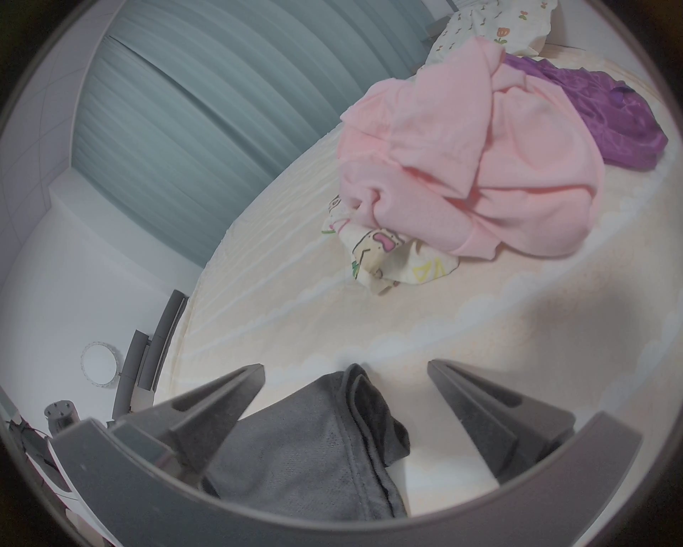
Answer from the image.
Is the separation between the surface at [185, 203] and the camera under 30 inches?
no
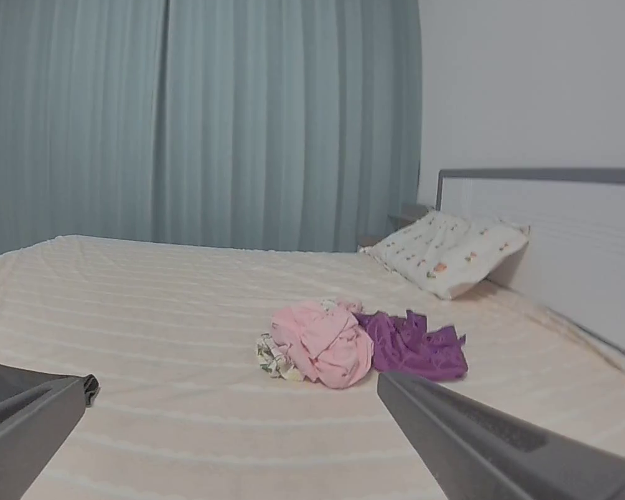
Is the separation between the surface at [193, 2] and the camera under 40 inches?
no
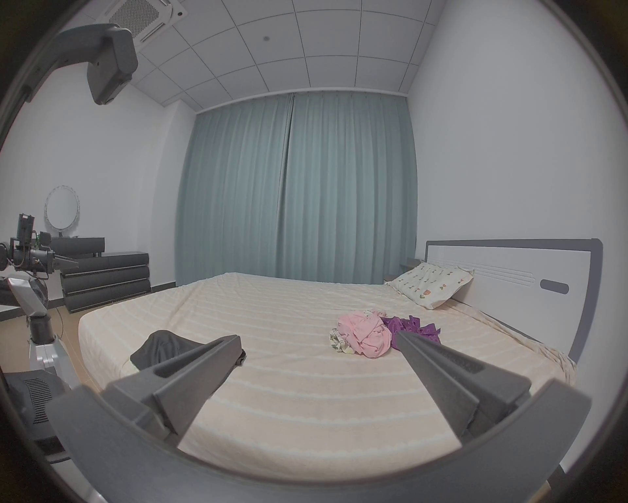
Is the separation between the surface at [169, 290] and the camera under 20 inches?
no
